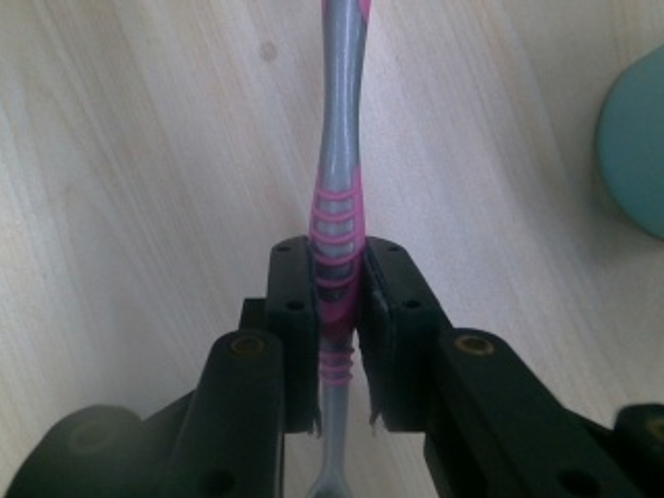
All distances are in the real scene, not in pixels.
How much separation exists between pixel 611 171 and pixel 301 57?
0.108 meters

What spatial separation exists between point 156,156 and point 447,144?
99mm

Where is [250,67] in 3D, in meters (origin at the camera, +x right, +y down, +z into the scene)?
(-0.028, -0.061, 0.150)

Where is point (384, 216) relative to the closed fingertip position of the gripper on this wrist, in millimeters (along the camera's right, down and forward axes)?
(18, -19, 43)

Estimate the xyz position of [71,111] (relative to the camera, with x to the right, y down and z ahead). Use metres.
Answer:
(-0.089, -0.047, 0.146)

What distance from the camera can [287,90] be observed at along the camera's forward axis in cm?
15.1

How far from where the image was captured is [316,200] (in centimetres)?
9.2

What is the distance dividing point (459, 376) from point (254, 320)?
3.7cm

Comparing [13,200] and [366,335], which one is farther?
[13,200]

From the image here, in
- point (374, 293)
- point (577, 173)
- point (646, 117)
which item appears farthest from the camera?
point (577, 173)

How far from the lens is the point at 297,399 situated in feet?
0.258

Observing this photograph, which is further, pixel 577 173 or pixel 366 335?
pixel 577 173

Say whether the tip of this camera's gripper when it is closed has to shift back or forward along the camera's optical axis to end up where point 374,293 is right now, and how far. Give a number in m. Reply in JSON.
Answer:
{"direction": "back", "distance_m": 0.027}

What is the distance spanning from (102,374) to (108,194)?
0.064 metres

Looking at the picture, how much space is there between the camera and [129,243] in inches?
5.92

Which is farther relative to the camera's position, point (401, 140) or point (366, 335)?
point (401, 140)

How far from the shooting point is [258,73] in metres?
0.150

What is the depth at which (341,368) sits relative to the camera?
105 mm

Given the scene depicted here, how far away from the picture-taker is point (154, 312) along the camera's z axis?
0.501 ft

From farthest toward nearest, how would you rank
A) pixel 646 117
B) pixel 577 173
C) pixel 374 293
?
pixel 577 173 > pixel 646 117 > pixel 374 293

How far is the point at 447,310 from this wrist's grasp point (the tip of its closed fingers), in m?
0.063

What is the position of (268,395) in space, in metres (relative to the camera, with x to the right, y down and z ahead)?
(-0.009, 0.020, 0.061)

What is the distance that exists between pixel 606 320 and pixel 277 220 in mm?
120

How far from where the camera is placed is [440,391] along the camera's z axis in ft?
0.234

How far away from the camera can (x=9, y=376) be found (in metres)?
0.151

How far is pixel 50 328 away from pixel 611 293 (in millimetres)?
197

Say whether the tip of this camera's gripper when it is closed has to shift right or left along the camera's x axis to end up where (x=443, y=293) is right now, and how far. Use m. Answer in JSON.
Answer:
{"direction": "right", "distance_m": 0.038}
